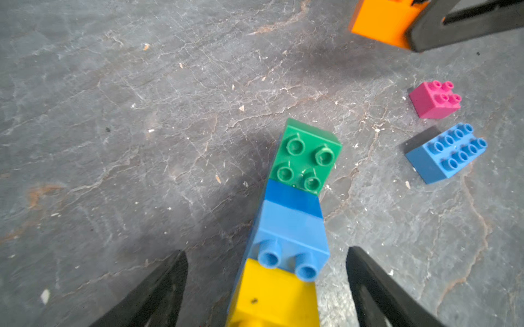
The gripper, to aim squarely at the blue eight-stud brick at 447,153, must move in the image up.
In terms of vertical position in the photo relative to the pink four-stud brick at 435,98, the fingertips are further down.
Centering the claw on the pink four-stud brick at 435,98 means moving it 176 mm right and 55 mm up.
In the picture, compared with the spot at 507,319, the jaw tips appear higher.
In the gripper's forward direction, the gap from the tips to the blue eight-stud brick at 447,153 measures 84 mm.
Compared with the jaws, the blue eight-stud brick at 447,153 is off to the right.
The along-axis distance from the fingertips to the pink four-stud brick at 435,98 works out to 131 mm.
